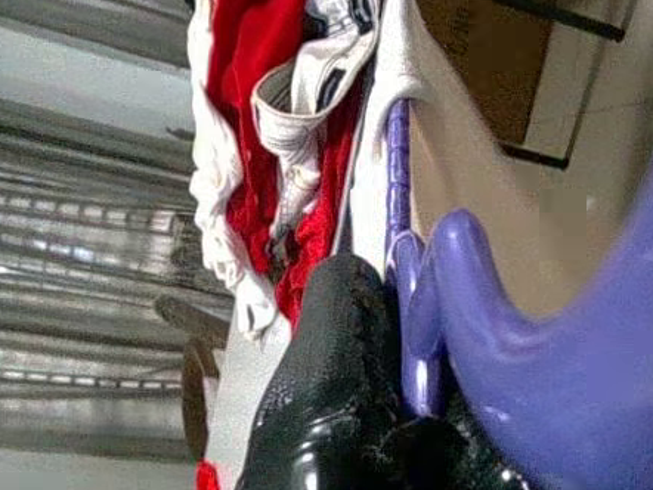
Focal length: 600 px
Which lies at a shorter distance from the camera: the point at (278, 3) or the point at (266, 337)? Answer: The point at (278, 3).
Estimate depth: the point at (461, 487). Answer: About 2.4 in.
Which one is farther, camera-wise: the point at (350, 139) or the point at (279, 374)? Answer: The point at (350, 139).
